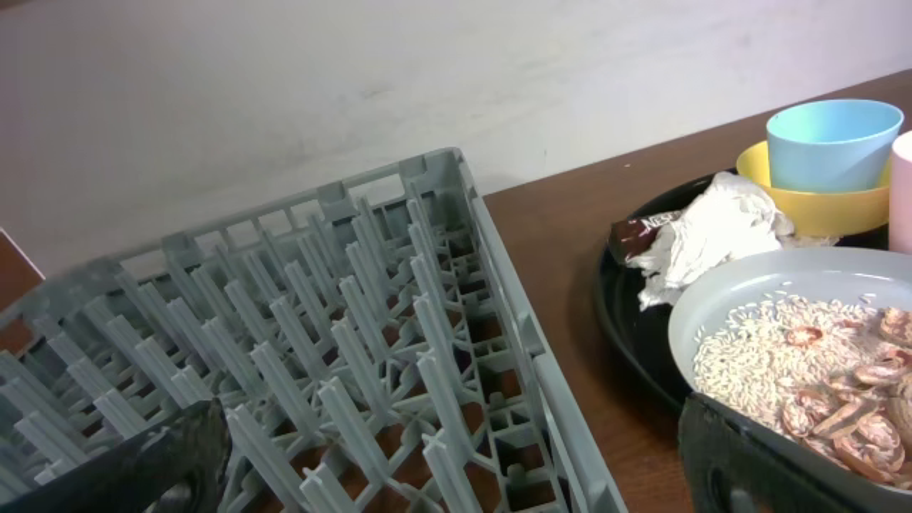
**To get my fingers lined up with the round black tray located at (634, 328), which way and how far do I move sideways?
1: right by 12.9 cm
2: left by 12.9 cm**
1: right by 12.9 cm

**How far must I push the gripper forward so the fingertips line up with the round black tray?
1: 20.5 cm
2: 44.7 cm**
1: 20.5 cm

**Work out how far left or right the yellow bowl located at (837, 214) is from the claw.
1: left by 28.0 cm
2: right by 28.0 cm**
2: right by 28.0 cm

**distance from fingertips to the blue cup?
1: 35.9 cm
2: 65.1 cm
3: 19.8 cm**
1: 35.9 cm

**How far ahead of the fingertips, in the direction they point, is the yellow bowl?
1: 11.5 cm
2: 24.6 cm**
2: 24.6 cm

